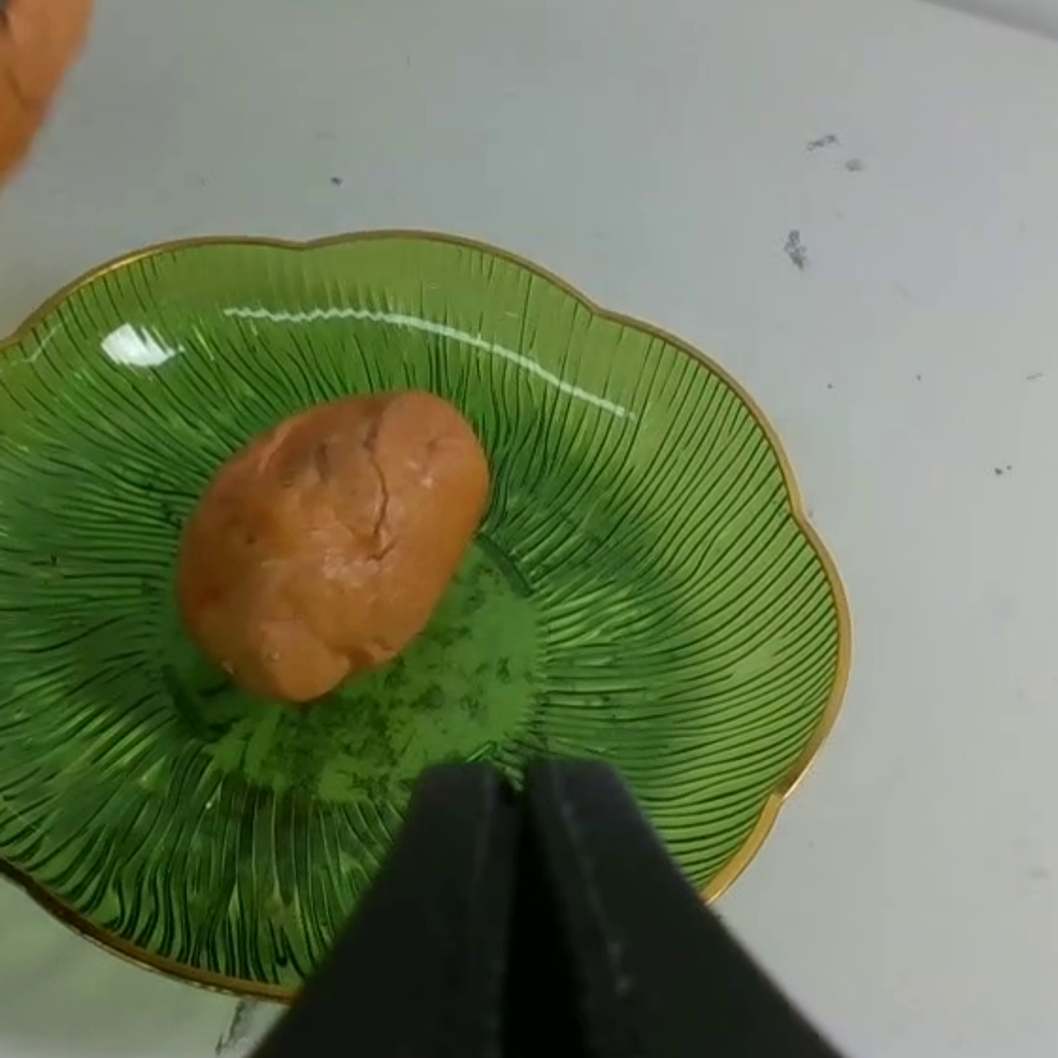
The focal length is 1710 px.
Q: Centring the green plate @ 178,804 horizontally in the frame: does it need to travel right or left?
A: right
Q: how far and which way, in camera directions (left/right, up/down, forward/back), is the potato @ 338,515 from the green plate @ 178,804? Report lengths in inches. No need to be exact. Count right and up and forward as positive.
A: [2, 3, 0]
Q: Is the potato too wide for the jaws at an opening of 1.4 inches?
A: Yes.
